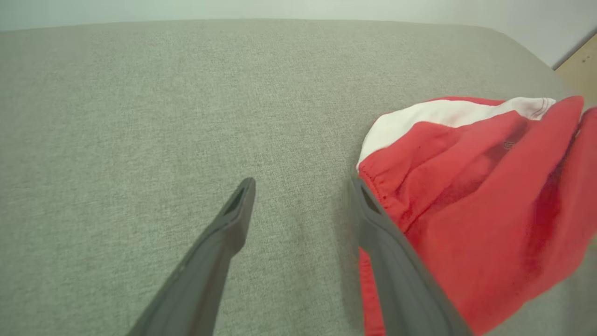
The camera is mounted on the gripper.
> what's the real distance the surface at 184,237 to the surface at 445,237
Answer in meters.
0.172 meters
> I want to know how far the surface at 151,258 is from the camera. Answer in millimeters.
140 millimeters
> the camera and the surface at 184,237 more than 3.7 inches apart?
yes
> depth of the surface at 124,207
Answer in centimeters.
15.0 centimeters
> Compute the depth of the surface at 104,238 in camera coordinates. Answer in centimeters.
14.0 centimeters
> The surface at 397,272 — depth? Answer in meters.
0.065 meters
